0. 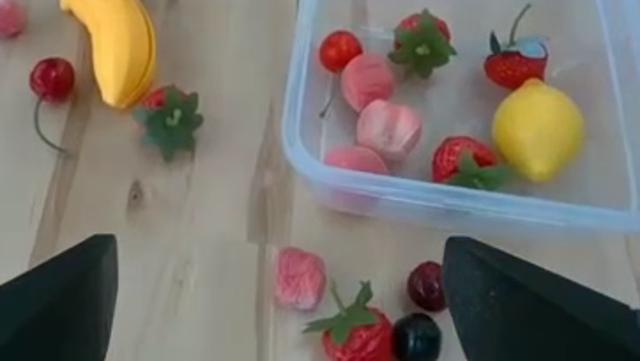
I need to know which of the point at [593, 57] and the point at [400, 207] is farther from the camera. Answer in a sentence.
I think the point at [593, 57].
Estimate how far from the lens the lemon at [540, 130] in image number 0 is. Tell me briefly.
0.303 m from the camera.
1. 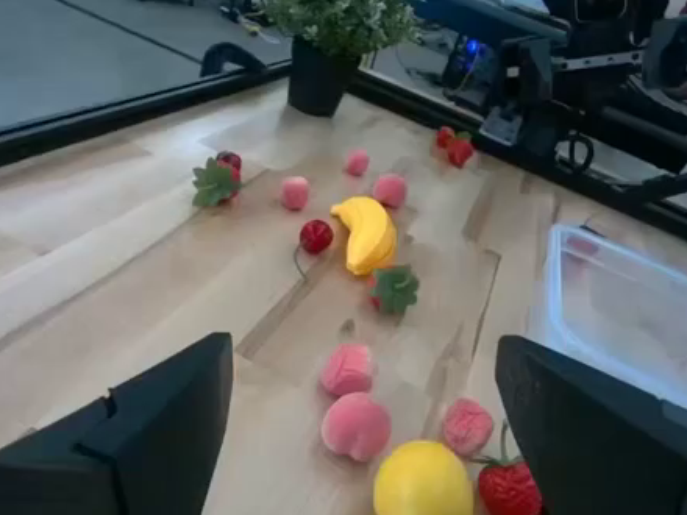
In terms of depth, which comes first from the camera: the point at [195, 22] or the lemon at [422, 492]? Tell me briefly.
the lemon at [422, 492]
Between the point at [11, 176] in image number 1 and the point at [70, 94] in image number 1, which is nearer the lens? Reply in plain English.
The point at [11, 176] in image number 1, by the look of it.
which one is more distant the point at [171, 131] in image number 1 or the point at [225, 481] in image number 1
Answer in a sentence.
The point at [171, 131] in image number 1 is farther.
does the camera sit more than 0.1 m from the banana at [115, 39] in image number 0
Yes
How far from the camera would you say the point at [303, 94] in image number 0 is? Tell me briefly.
Estimated at 0.258 m.
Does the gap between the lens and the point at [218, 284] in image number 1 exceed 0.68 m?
No
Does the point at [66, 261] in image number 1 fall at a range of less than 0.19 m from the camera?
No
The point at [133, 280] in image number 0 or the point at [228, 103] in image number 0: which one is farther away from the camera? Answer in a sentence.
The point at [228, 103] in image number 0 lies farther out.
